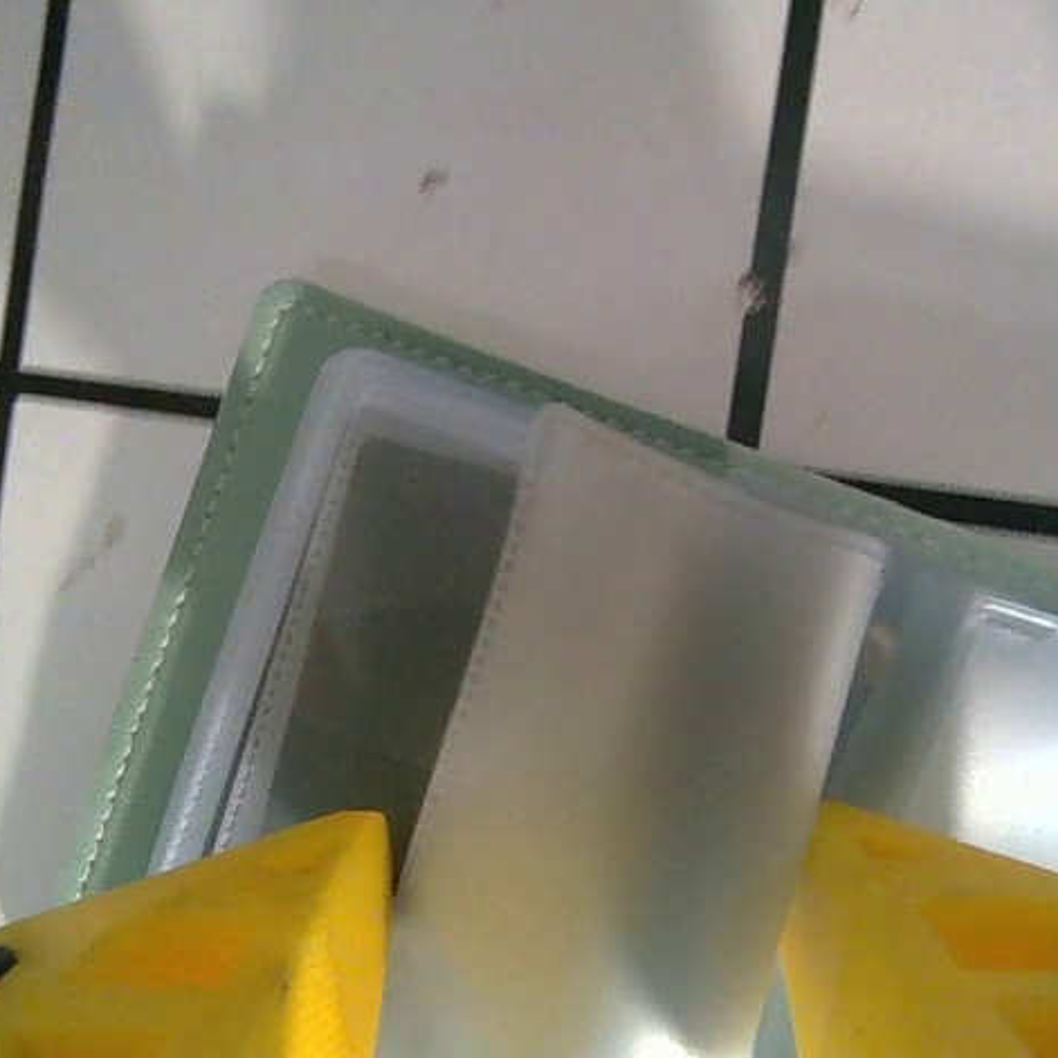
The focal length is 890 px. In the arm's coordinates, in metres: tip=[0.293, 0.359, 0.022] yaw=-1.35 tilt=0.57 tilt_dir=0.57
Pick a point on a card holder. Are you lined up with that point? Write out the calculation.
Card holder: at (268, 432)
Where the gripper would land: (588, 844)
Offset right in the picture: about -0.041 m
Offset up in the picture: about 0.049 m
Picture right, in the arm's axes = (cos(yaw), sin(yaw)) = (cos(-1.35), sin(-1.35)) = (0.219, -0.976)
Picture up, in the arm's axes = (-sin(yaw), cos(yaw)) = (0.976, 0.219)
Move = offset right * picture right + offset up * picture up = -0.041 * (0.219, -0.976) + 0.049 * (0.976, 0.219) = (0.039, 0.051) m
New position = tip + move = (0.293, 0.359) + (0.039, 0.051) = (0.332, 0.410) m
Length of the move = sqrt(0.039^2 + 0.051^2) = 0.064 m
Lined up (within 0.02 m)? 0.064 >= 0.02, so no
